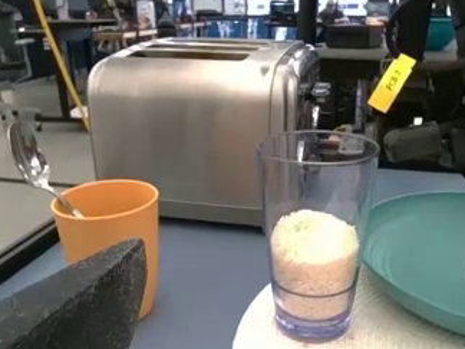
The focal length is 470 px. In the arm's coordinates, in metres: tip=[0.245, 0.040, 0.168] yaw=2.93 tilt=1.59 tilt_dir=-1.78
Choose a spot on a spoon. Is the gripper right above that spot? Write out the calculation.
Spoon: at (29, 160)
Where the gripper would land: below the picture
Offset right in the picture ≈ -0.193 m
Offset up in the picture ≈ 0.238 m
Picture right, in the arm's axes = (cos(yaw), sin(yaw)) = (cos(2.93), sin(2.93)) = (-0.978, 0.210)
Picture up, in the arm's axes = (-sin(yaw), cos(yaw)) = (-0.210, -0.978)
Move = offset right × picture right + offset up × picture up = -0.193 × (-0.978, 0.210) + 0.238 × (-0.210, -0.978) = (0.139, -0.273) m
New position = tip + move = (0.245, 0.040) + (0.139, -0.273) = (0.384, -0.233) m
Distance to move = √(0.139² + (-0.273)²) = 0.306 m
Lined up (within 0.02 m)? 0.306 ≥ 0.02, so no
